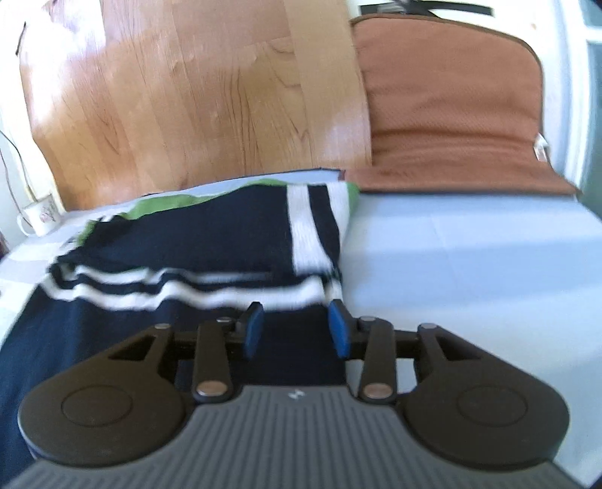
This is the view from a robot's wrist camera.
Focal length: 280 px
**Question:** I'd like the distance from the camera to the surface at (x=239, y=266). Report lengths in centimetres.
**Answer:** roughly 23.0 centimetres

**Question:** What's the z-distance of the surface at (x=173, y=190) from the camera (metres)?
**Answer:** roughly 0.511 metres

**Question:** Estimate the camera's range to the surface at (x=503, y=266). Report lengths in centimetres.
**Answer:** roughly 18.0 centimetres

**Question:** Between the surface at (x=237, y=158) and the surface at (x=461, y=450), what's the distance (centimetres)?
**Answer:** roughly 48.1 centimetres

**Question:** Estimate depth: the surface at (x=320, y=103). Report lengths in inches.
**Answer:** roughly 15.1 inches

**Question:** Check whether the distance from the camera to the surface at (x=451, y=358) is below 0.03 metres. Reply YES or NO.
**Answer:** NO

